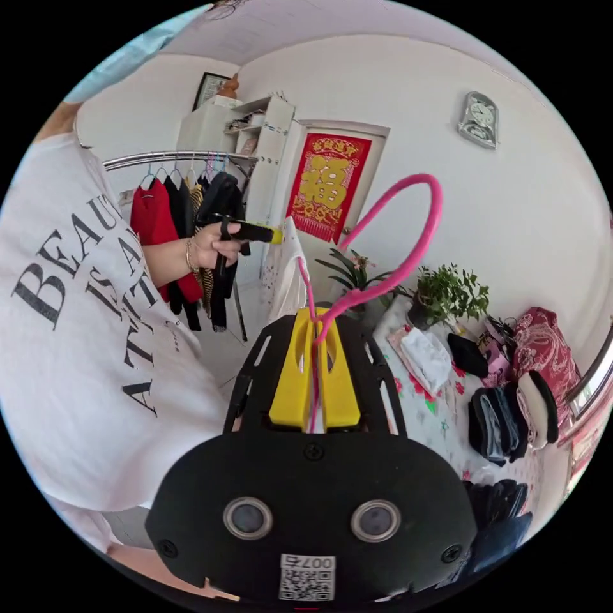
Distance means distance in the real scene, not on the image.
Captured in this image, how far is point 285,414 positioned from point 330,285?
6.655 feet

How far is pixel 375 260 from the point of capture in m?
1.635

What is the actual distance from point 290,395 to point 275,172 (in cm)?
224.5

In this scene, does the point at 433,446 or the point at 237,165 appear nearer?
the point at 433,446

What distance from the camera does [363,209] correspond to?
4.932 ft

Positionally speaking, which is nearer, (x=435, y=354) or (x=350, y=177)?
(x=435, y=354)

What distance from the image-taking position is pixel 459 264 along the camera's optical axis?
3.414 ft

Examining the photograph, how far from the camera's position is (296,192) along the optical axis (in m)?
1.834

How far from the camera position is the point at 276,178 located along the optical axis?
66.03 inches

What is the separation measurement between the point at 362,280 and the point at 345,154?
52.00 inches

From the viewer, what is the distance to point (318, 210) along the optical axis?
1.809 metres

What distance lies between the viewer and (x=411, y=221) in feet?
4.191

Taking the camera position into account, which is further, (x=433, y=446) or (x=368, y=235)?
(x=368, y=235)

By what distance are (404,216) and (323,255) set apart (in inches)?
38.88

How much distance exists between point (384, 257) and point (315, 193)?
1.030 metres

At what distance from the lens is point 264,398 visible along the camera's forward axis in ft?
0.217

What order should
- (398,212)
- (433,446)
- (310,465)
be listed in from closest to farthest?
(310,465) → (433,446) → (398,212)

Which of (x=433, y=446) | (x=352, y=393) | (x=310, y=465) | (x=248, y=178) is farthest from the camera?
(x=248, y=178)

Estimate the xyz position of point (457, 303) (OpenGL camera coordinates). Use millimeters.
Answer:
(961, 60, -911)

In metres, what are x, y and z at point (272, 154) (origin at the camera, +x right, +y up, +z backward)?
(-0.369, 1.672, -1.438)

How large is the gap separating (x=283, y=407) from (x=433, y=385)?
38.40 inches

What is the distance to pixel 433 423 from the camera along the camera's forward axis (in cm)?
65.8

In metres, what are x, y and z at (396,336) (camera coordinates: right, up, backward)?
(0.506, -0.135, -0.945)
